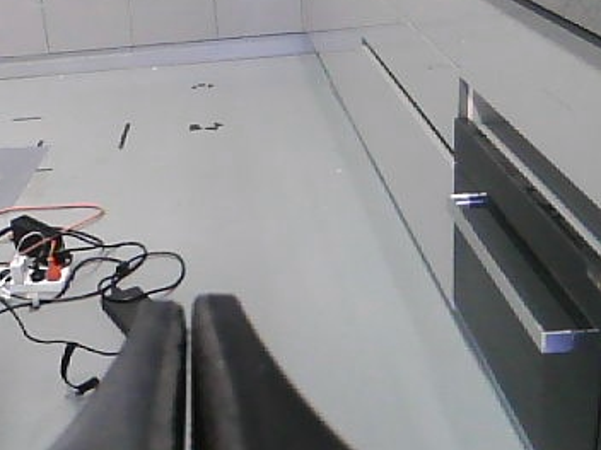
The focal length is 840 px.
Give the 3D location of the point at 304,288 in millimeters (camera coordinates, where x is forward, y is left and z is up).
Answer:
(1951, -8, -143)

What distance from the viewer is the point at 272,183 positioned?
7.443 ft

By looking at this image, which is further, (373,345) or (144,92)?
(144,92)

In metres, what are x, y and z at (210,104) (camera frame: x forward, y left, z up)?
(2.921, 0.310, 0.420)

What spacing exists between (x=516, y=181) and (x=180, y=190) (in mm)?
1250

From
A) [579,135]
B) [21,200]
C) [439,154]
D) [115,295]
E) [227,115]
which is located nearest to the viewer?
[579,135]

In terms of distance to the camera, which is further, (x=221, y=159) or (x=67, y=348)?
(x=221, y=159)

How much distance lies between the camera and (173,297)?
1.962 m

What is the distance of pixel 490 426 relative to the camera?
5.162 ft

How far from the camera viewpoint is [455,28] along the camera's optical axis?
1398 mm

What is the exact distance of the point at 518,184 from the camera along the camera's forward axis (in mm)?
1173

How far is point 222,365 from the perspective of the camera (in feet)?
0.317

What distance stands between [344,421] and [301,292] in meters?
0.410

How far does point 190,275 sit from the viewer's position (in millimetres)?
1930

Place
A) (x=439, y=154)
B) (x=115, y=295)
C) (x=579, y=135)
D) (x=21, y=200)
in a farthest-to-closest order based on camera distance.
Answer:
(x=21, y=200), (x=115, y=295), (x=439, y=154), (x=579, y=135)

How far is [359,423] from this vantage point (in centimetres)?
158.5

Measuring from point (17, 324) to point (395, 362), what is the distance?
0.771m

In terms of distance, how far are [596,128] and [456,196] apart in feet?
1.649

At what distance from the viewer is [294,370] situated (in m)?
1.725

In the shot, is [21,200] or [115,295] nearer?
[115,295]

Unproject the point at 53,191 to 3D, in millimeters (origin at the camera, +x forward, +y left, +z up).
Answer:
(2331, 695, 90)

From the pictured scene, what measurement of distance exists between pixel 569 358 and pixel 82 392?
922mm

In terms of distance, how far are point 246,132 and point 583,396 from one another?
164.7 cm
